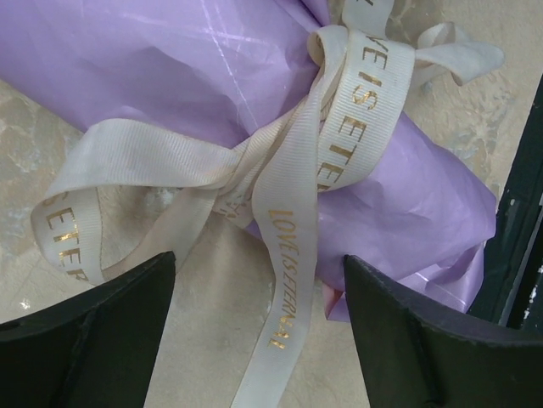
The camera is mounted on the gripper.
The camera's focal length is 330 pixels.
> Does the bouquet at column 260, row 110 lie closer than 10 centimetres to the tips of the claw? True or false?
True
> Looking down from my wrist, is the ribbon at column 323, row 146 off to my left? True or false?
False
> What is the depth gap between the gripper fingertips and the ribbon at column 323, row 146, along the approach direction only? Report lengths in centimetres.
0.8
